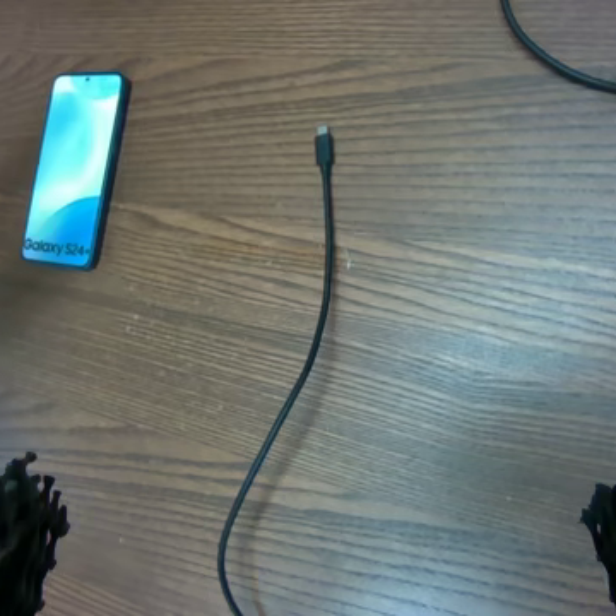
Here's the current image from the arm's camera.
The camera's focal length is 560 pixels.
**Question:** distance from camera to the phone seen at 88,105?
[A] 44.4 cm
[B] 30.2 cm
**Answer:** [A] 44.4 cm

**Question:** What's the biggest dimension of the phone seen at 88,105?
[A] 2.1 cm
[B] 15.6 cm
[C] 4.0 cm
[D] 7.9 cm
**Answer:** [B] 15.6 cm

